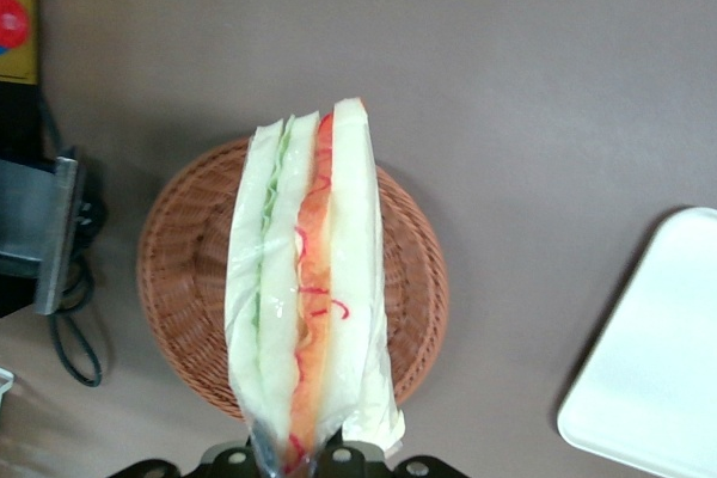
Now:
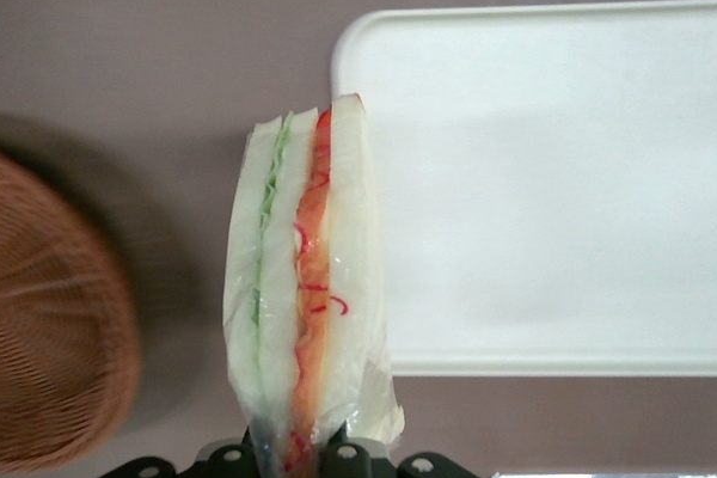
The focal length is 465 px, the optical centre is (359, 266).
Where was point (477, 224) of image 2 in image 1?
[695, 361]
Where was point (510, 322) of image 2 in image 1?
[682, 438]
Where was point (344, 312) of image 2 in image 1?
moved
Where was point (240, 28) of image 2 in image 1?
[601, 175]
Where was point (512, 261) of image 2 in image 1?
[706, 395]
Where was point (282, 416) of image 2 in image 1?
moved
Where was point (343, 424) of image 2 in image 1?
moved
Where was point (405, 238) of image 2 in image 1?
[638, 352]
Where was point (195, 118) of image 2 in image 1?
[533, 219]
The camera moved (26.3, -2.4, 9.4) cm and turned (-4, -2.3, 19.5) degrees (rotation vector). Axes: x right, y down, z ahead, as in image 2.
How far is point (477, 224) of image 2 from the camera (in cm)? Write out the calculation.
In image 1: (695, 361)
Lens distortion: small
Without the rotation = (695, 361) rotated by (4, 2.3, -19.5) degrees = (730, 207)
Parallax in x = 730 - 477 = 253 px
Pixels from centre = 730 - 359 = 371 px
Depth = (focal length * move right - pixels from centre * move ahead) / parallax = (465 * 26.3 - 371 * 9.4) / 253 = (12229.5 - 3487.4) / 253 = 8742.1 / 253 = 34.6 cm
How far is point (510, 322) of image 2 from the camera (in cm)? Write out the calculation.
In image 1: (682, 438)
Lens distortion: small
Without the rotation = (682, 438) rotated by (4, 2.3, -19.5) degrees = (740, 286)
Parallax in x = 740 - 510 = 230 px
Pixels from centre = 740 - 359 = 381 px
Depth = (focal length * move right - pixels from centre * move ahead) / parallax = (465 * 26.3 - 381 * 9.4) / 230 = (12229.5 - 3581.4) / 230 = 8648.1 / 230 = 37.6 cm
